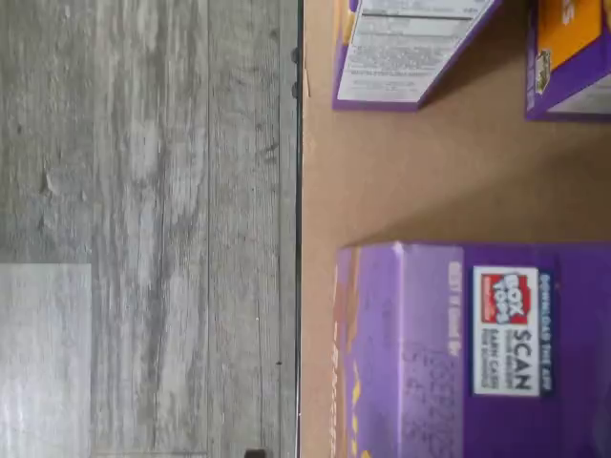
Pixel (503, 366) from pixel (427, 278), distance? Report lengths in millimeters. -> It comes to 22 millimeters.
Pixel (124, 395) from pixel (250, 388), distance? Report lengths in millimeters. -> It comes to 82 millimeters.
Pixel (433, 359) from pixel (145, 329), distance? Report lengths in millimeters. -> It comes to 300 millimeters.
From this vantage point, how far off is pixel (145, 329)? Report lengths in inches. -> I'd say 14.9 inches.
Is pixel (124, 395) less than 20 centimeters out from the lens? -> Nope
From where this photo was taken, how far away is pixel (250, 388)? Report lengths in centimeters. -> Approximately 38.0 centimeters.
